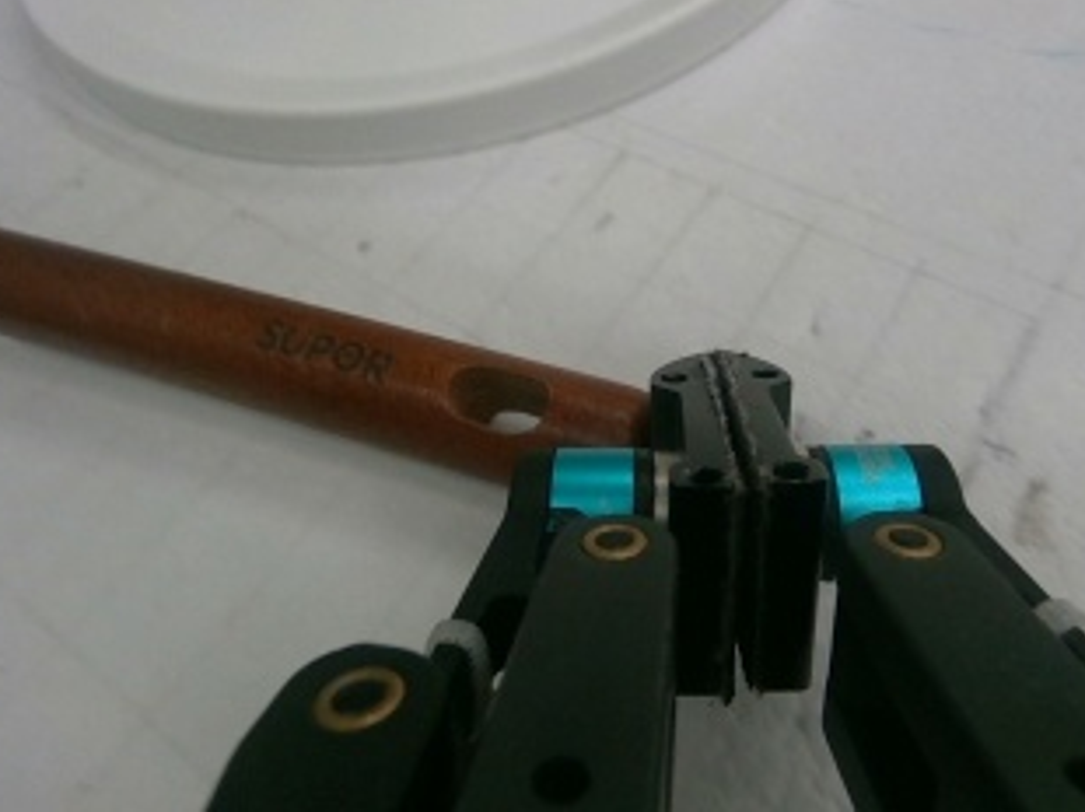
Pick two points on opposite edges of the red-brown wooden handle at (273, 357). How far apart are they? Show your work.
True span ≈ 1.6 cm
Opposite edges: (261, 407), (288, 302)
Span in the image = √((288 - 261)² + (407 - 302)²) = 108 px
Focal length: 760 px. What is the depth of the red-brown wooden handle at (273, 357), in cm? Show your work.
Distance = focal length × true span / span in the image = 760 × 1.6 / 108 = 11.3 cm
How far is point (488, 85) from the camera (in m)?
0.14
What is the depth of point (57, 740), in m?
0.10
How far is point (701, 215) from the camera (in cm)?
13.8
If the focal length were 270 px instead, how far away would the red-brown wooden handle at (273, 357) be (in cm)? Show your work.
Distance = focal length × true span / span in the image = 270 × 1.6 / 108 = 4.0 cm
